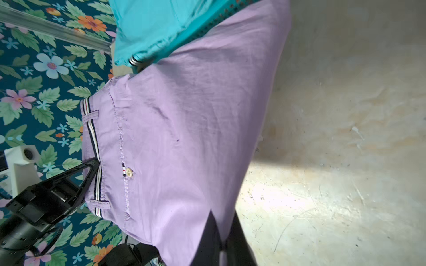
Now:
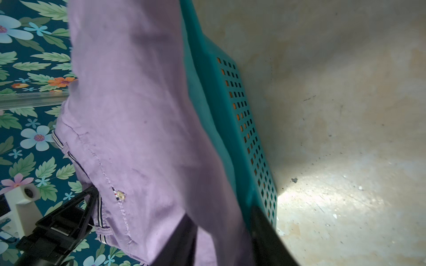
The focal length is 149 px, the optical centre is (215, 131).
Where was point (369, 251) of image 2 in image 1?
[318, 133]
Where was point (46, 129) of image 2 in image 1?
[60, 61]
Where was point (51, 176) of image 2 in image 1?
[52, 103]
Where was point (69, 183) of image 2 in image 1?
[66, 116]
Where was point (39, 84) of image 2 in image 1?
[70, 16]
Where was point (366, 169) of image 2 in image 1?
[323, 71]
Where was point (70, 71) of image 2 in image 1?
[102, 14]
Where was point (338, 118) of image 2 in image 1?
[311, 38]
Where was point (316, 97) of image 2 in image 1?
[300, 25]
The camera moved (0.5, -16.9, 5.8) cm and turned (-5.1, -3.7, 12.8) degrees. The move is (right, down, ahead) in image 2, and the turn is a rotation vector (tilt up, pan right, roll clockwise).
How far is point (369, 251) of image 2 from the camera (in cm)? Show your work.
Match in image 1: (318, 133)
Lens distortion: small, but non-square pixels can throw off triangulation
Depth by eye ≈ 15.5 cm
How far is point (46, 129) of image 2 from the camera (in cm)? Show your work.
Match in image 1: (60, 61)
Lens distortion: small, but non-square pixels can throw off triangulation
Depth by eye ≈ 56.1 cm
